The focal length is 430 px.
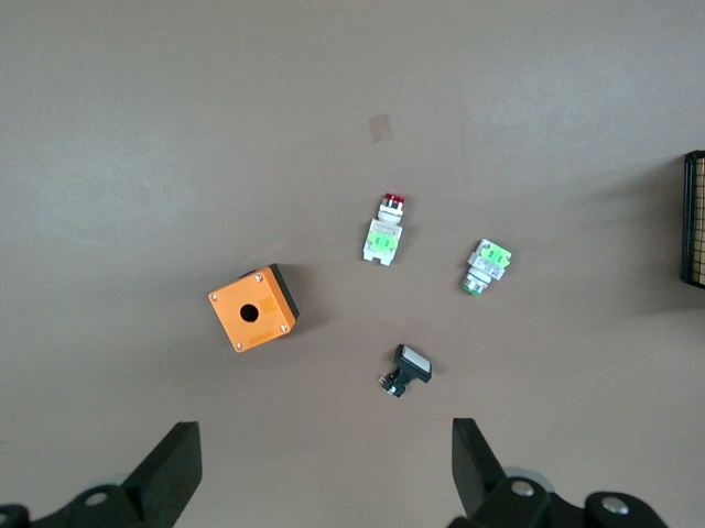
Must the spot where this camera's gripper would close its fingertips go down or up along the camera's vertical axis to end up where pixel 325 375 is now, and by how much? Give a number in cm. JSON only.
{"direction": "down", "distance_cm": 8.0}

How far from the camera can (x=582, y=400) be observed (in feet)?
1.823

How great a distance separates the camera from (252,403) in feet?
1.897

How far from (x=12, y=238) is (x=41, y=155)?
0.383 feet

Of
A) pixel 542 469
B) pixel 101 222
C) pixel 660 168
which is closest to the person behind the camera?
pixel 660 168

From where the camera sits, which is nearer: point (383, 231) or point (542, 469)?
point (383, 231)

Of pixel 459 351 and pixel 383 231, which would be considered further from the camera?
pixel 459 351

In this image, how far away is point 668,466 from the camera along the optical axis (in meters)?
0.567

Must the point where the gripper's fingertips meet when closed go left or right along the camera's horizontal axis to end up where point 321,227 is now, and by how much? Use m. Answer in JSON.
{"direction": "left", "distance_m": 0.033}

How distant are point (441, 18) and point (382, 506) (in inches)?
24.98

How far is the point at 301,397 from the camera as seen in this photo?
22.57 inches

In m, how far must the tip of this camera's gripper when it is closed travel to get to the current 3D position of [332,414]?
0.434

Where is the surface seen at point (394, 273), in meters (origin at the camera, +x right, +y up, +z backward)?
(0.049, -0.006, -0.535)

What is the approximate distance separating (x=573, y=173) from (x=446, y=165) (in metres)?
0.150

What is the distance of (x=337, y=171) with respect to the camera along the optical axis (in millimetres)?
515

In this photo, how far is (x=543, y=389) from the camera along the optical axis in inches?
21.86

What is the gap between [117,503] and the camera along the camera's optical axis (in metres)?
0.101

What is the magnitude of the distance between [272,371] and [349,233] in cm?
21.1

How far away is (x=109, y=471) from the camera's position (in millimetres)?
609

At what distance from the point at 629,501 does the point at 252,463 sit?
23.06 inches

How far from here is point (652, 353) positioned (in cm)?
53.9

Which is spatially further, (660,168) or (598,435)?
(598,435)

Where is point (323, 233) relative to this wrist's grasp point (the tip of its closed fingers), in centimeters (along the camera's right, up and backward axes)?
(-3.0, 10.6, -36.6)

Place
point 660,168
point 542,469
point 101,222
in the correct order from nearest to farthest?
point 660,168
point 101,222
point 542,469

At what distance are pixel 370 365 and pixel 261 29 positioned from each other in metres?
0.430

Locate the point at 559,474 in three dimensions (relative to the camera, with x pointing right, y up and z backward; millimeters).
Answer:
(277, -281, -577)

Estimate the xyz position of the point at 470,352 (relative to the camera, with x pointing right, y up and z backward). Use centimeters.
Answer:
(14.8, -10.8, -55.0)
